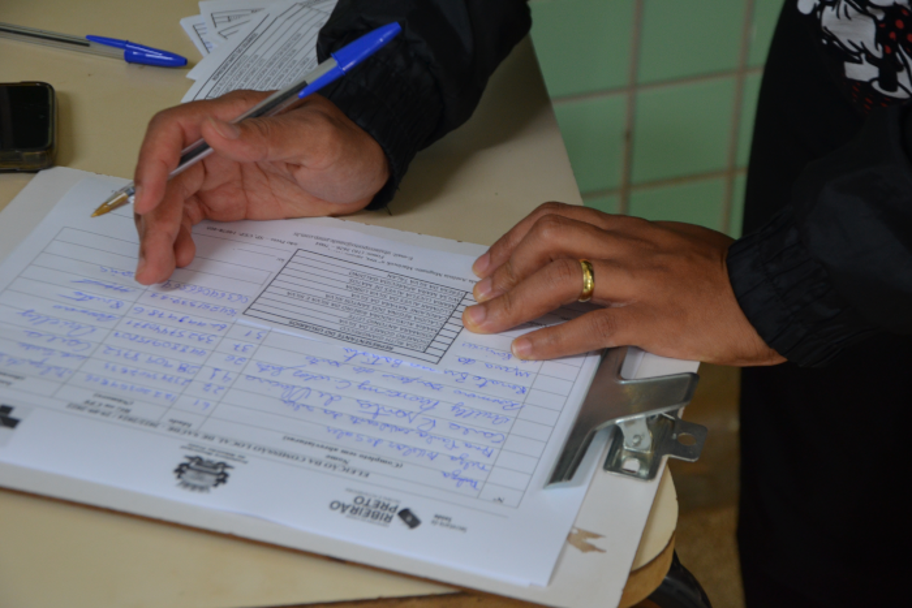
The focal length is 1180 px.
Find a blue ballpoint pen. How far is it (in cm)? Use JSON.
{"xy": [278, 100], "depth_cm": 48.3}
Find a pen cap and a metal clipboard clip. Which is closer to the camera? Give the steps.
Pen cap: pixel (352, 56), depth ≈ 48.4 cm
Metal clipboard clip: pixel (632, 422), depth ≈ 41.8 cm
Comparison: 41.8 < 48.4
Closer: metal clipboard clip
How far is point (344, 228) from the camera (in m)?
0.500
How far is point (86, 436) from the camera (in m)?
0.400
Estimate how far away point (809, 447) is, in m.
0.644
